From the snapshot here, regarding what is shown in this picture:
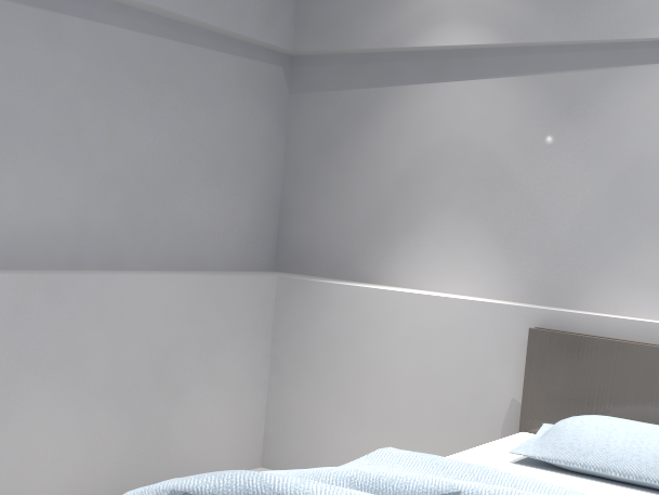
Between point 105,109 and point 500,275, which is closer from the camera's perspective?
point 105,109

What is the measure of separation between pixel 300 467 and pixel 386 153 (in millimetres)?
1508

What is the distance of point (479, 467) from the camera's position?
2.84 metres

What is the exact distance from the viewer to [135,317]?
3839 millimetres

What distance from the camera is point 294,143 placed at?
15.9ft

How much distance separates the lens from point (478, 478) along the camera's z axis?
9.19 feet

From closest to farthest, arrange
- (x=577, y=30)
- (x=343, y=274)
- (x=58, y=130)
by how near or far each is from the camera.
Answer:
1. (x=58, y=130)
2. (x=577, y=30)
3. (x=343, y=274)

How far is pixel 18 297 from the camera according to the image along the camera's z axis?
338 cm

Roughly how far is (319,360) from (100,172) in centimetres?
133

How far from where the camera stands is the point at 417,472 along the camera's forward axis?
2.85 meters

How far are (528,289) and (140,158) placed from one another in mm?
1738

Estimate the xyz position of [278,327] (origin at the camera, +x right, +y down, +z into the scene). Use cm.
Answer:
(-24, 37, 452)

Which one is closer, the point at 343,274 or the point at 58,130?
the point at 58,130

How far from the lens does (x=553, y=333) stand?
12.6 feet

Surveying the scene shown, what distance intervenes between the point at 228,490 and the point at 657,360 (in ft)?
6.61

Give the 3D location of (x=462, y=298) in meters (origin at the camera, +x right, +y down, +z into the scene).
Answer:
(0.56, 0.21, 4.13)

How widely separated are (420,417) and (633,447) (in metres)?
1.17

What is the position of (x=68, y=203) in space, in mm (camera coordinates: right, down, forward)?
(-1027, -174, 3722)

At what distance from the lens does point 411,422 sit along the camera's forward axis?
166 inches

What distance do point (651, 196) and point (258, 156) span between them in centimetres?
183

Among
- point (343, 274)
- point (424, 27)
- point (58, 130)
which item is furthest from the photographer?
point (343, 274)

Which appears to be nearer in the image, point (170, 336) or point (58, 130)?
point (58, 130)

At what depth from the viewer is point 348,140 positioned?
4.65 metres
